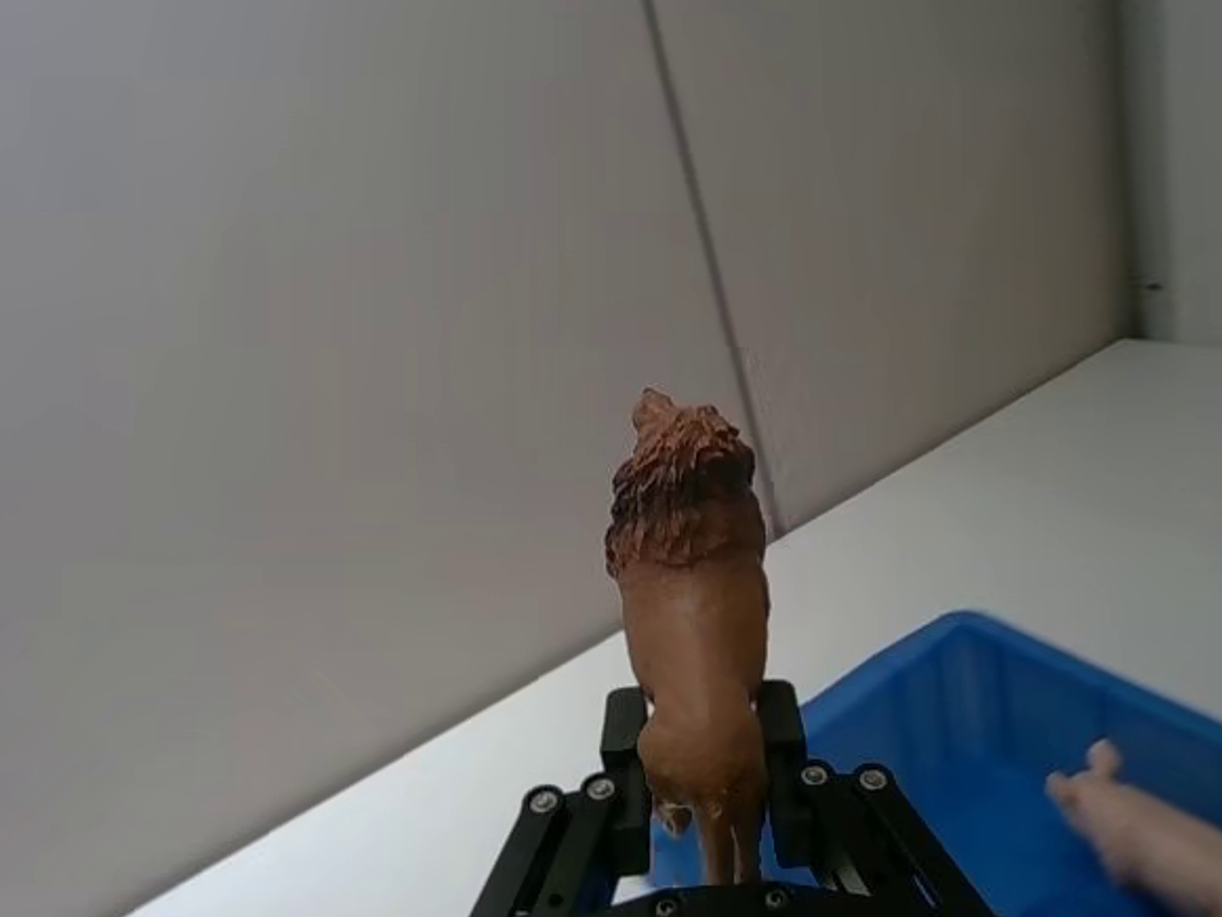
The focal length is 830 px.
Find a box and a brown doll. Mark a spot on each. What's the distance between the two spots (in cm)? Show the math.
Box: pixel (947, 680), depth ≈ 35.4 cm
Brown doll: pixel (693, 617), depth ≈ 16.7 cm
Difference across the image ≈ 13.2 cm
Depth difference = 35.4 - 16.7 = 18.7 cm
Total distance = sqrt(difference across the image^2 + depth difference^2) = sqrt(13.2^2 + 18.7^2) = 22.9 cm
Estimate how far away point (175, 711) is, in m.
0.419
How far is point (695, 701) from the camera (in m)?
0.160
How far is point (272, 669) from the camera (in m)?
0.441
